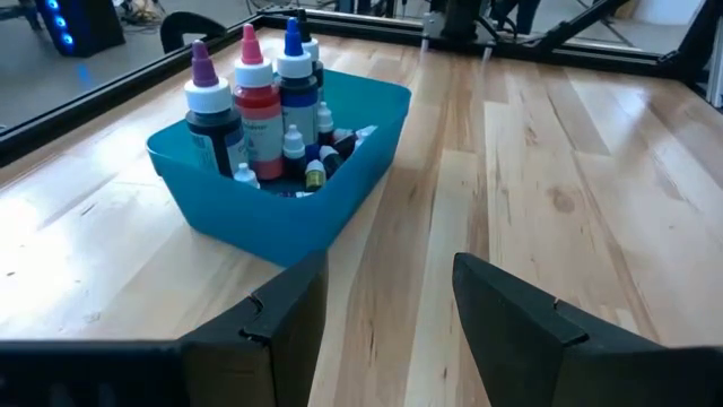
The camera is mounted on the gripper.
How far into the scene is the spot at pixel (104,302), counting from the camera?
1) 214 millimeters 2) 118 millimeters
1
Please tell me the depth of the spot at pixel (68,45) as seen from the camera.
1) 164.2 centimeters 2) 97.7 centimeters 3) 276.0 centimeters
3
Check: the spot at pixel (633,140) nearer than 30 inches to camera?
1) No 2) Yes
2
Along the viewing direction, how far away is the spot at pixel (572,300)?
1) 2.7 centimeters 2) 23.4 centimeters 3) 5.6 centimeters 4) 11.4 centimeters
2
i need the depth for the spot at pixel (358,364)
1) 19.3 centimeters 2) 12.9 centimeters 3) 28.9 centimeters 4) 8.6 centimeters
1
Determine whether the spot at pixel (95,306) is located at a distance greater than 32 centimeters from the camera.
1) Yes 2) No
2
